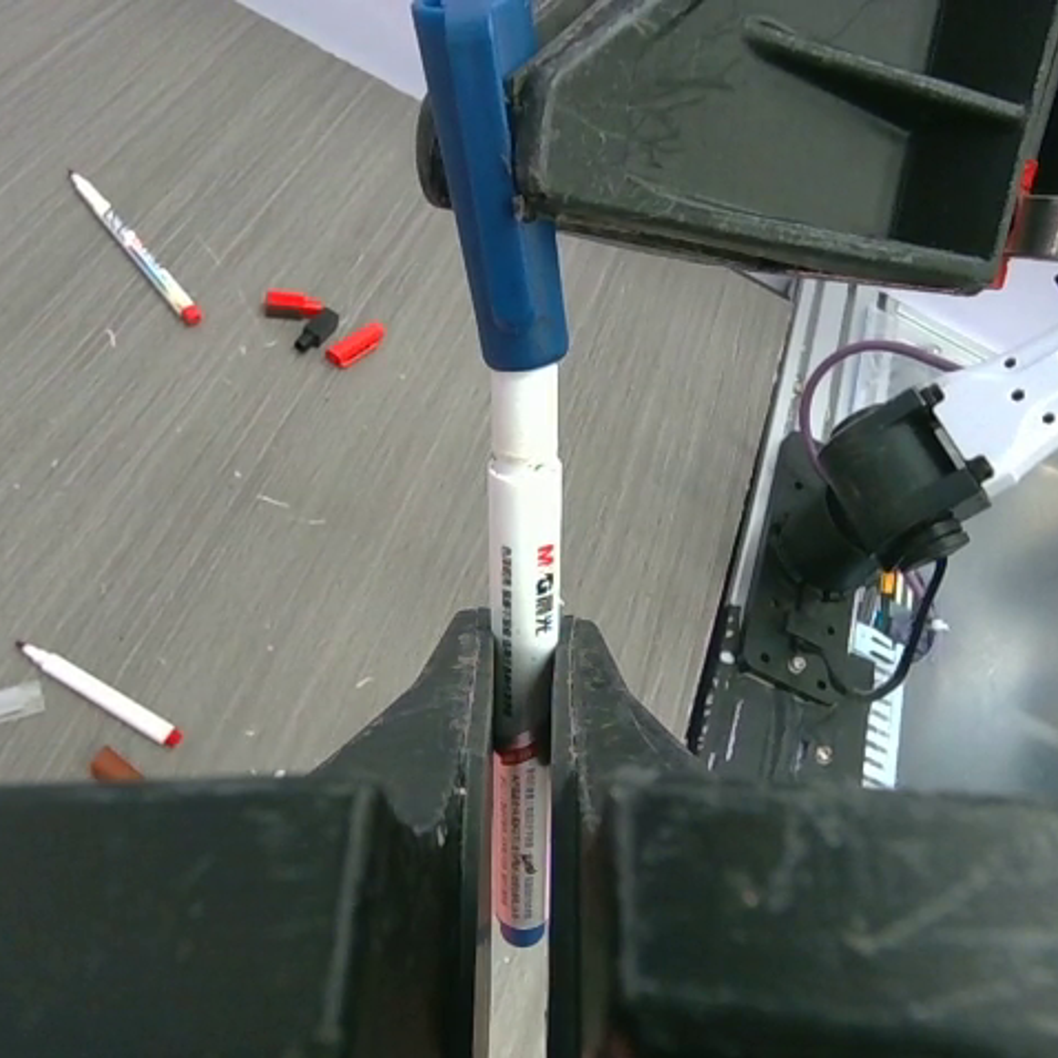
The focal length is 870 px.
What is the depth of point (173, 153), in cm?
57.4
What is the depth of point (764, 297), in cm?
70.6
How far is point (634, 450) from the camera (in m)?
0.583
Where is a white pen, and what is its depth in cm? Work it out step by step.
Location: (109, 698)
Edges: (16, 643), (181, 743)
Size in pixels = sqrt((181 - 16)^2 + (743 - 643)^2) = 193 px
True size: about 9.0 cm
Distance from the camera = focal length * true size / size in pixels = 870 * 9.0 / 193 = 40.6 cm
